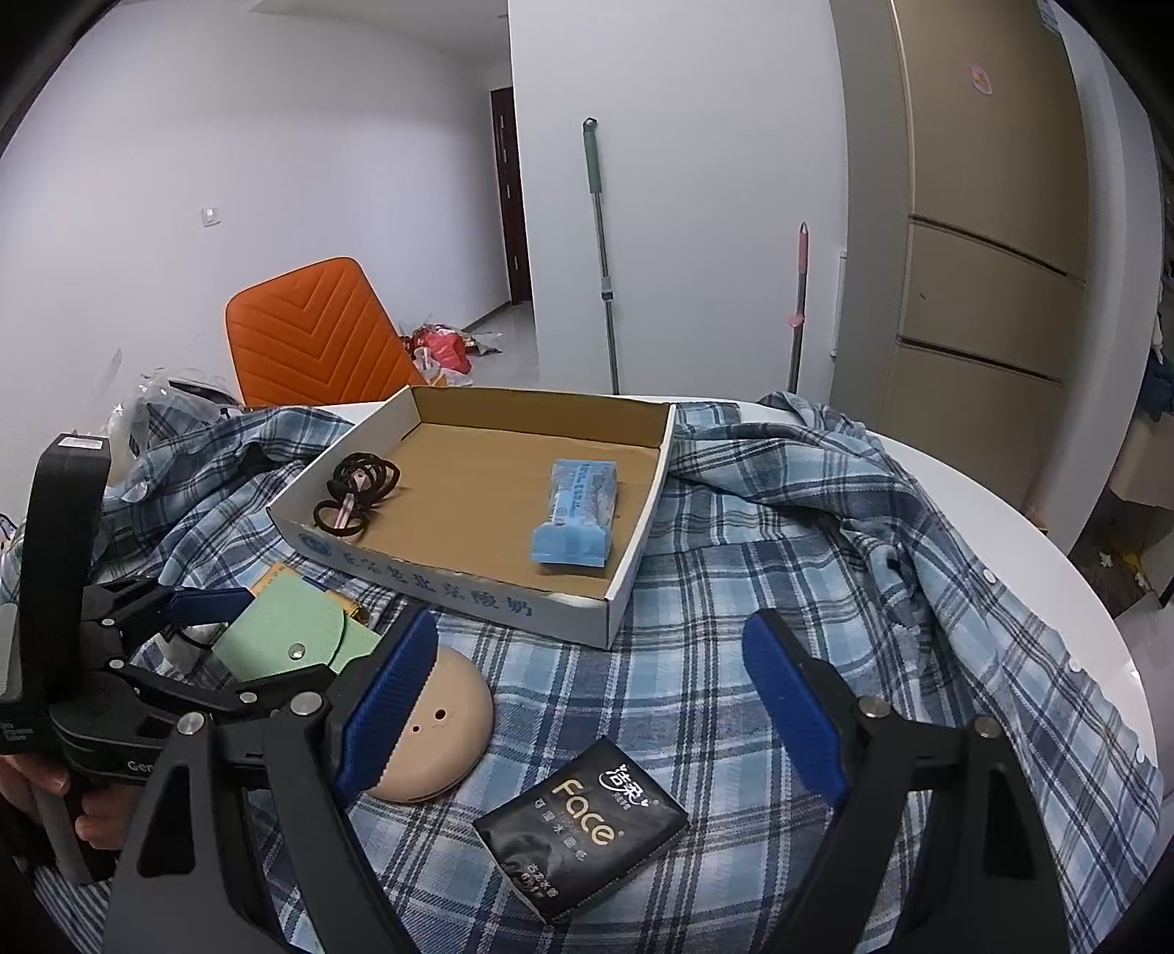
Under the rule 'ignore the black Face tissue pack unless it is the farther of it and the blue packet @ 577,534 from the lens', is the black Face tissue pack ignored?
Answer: Yes
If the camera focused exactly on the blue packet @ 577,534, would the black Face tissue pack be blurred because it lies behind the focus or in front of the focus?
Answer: In front of the focus
